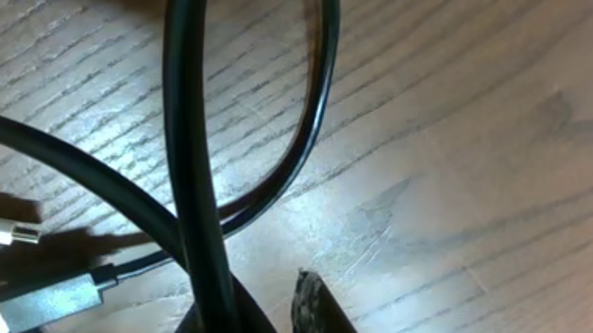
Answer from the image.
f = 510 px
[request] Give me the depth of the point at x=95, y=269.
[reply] 15.0 cm.
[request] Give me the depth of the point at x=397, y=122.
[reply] 16.0 cm.
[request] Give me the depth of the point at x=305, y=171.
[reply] 15.9 cm.
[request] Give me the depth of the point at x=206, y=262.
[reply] 7.4 cm.
